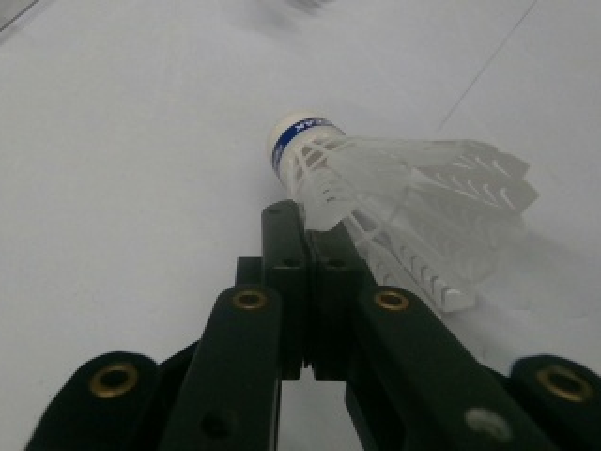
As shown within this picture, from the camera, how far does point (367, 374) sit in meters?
0.072

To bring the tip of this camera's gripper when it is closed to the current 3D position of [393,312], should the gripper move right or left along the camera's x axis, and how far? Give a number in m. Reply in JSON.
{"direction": "right", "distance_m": 0.017}

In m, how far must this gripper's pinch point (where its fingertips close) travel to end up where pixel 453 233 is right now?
0.046

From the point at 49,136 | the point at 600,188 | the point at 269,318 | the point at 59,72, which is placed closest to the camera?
the point at 269,318

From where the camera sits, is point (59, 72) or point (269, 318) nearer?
point (269, 318)

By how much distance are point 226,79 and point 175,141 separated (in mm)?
38

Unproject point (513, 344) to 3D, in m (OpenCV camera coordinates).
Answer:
(0.059, 0.034, 0.120)

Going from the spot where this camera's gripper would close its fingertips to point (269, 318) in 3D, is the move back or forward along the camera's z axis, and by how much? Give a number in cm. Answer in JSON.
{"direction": "back", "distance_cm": 4.5}

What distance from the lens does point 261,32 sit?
0.638 feet

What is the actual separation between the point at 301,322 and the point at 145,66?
169 mm

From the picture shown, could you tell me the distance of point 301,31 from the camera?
0.191 m

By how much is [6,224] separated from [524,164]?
0.655 ft

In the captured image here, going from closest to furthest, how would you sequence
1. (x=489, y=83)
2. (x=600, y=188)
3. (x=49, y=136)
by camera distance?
(x=600, y=188), (x=489, y=83), (x=49, y=136)

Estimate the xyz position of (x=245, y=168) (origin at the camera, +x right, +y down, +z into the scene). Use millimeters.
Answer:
(-22, -23, 160)

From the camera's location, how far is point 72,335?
0.137 m

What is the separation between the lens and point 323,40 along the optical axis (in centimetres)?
18.6

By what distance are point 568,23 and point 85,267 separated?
0.212 metres

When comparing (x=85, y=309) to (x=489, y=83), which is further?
(x=489, y=83)

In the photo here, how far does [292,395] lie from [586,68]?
0.518 ft

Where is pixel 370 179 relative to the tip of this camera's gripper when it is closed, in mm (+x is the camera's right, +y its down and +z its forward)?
(22, -20, 8)

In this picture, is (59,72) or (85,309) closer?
(85,309)

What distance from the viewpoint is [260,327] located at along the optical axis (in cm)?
6.6

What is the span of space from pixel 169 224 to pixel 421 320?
0.359 ft

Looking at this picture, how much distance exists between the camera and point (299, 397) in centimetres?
12.0

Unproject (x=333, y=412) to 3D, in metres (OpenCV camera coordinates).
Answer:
(0.009, 0.053, 0.118)

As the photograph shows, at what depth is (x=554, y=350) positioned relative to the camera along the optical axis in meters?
0.118

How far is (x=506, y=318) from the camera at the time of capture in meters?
0.123
